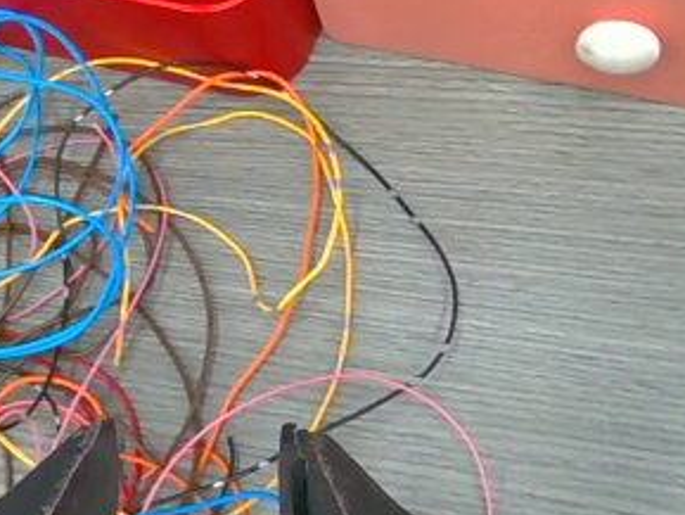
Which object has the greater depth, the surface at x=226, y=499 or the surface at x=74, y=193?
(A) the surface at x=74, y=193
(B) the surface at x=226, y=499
(A)
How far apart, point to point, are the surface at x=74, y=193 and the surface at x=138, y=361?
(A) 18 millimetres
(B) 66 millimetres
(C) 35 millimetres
(B)
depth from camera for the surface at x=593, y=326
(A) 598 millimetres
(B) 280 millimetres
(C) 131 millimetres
(B)
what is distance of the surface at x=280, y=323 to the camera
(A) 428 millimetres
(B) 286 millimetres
(B)
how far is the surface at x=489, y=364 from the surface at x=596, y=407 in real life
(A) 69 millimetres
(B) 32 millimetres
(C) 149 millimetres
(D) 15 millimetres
(B)
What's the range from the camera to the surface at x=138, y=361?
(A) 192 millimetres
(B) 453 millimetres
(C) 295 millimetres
(C)
